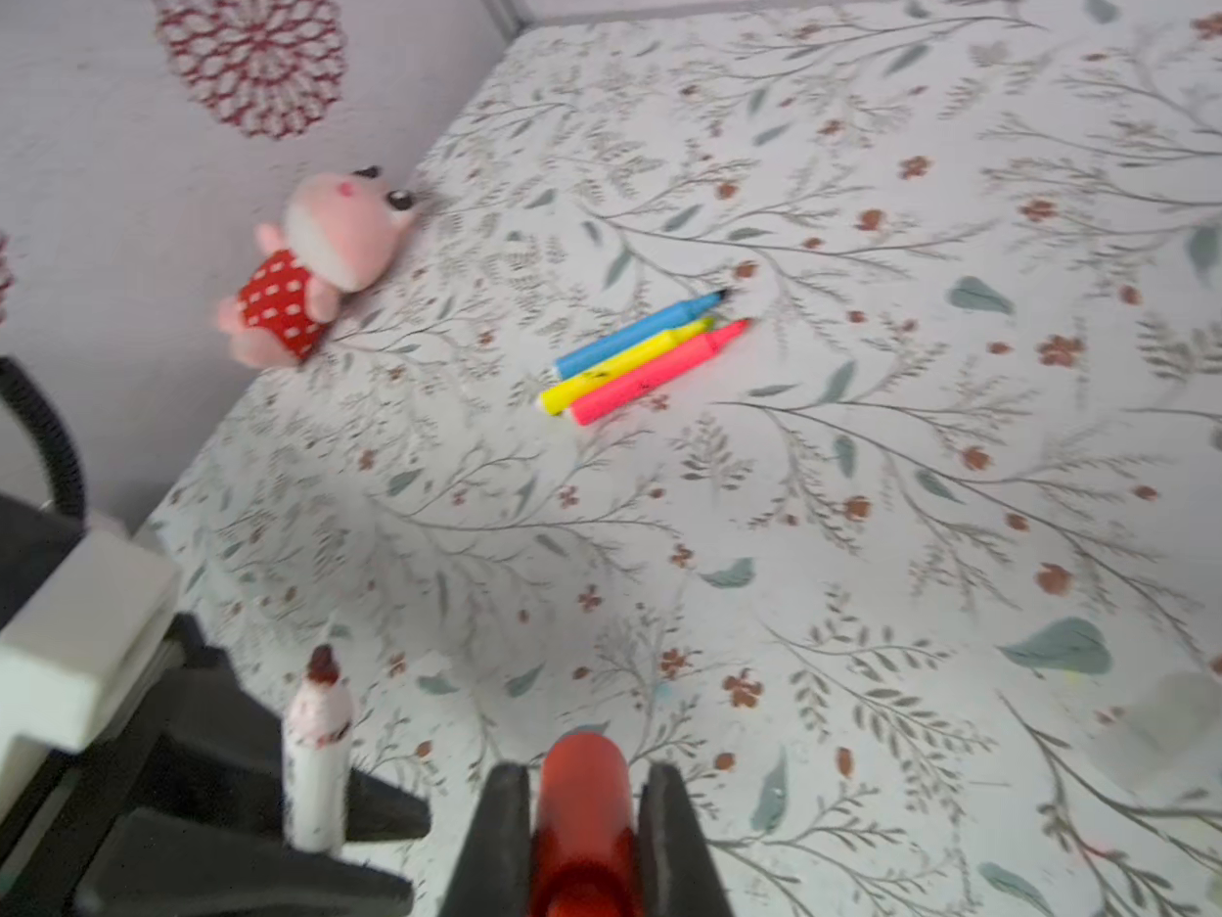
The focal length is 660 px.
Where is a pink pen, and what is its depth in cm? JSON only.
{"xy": [707, 344], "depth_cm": 38.0}
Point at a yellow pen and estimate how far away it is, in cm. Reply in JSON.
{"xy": [649, 349], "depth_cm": 39.7}
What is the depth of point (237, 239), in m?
0.68
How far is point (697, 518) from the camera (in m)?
0.34
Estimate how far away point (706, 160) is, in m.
0.47
